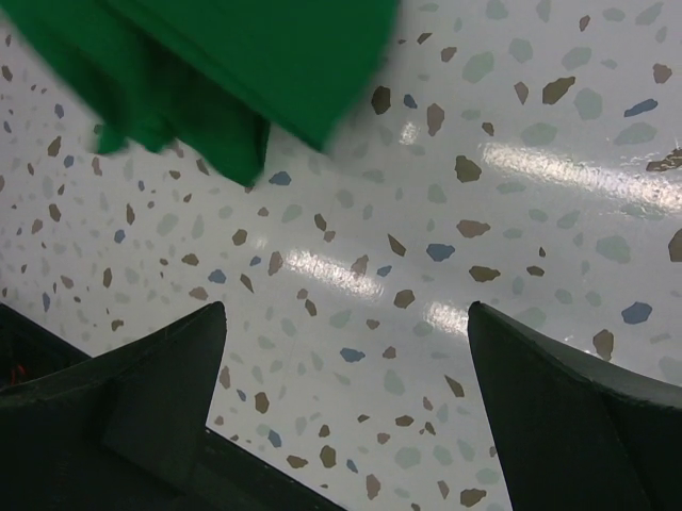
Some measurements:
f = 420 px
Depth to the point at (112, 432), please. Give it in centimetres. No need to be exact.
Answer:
about 8 cm
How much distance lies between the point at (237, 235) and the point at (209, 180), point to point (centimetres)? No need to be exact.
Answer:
about 5 cm
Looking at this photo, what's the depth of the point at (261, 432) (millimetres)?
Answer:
about 355 mm
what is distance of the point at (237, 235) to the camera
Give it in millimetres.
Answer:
about 347 mm
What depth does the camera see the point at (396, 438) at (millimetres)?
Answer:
about 309 mm
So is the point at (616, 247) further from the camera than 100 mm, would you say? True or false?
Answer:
true
